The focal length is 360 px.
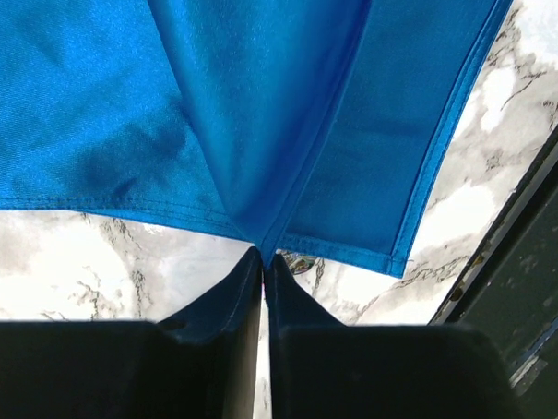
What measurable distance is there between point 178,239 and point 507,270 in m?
0.185

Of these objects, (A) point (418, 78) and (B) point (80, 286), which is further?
(B) point (80, 286)

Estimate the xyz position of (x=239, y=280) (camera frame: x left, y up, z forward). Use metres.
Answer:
(0.012, -0.021, 0.108)

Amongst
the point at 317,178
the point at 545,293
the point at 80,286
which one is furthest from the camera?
the point at 545,293

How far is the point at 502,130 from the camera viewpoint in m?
0.166

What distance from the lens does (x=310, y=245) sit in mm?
182

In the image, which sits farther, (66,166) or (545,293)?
(545,293)

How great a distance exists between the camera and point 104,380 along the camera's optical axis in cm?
3.0

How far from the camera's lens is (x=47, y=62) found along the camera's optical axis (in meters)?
0.144

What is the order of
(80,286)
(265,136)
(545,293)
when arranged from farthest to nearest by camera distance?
(545,293) > (80,286) > (265,136)

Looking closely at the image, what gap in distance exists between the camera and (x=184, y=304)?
19.9 cm

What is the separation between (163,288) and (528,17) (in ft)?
0.680

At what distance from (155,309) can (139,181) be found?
0.253ft

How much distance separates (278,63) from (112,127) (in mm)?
75

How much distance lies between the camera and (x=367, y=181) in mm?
171

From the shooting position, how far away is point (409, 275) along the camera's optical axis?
0.200 meters

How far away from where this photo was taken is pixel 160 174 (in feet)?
0.540

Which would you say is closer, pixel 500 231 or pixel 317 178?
pixel 317 178

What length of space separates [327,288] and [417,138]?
3.61 inches

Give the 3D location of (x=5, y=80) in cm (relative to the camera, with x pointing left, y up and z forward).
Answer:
(10.9, 5.1, 14.4)

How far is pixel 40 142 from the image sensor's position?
0.504 feet

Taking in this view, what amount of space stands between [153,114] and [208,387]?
0.418 feet

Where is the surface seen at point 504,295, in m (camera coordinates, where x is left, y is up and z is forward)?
(-0.135, -0.052, 0.213)
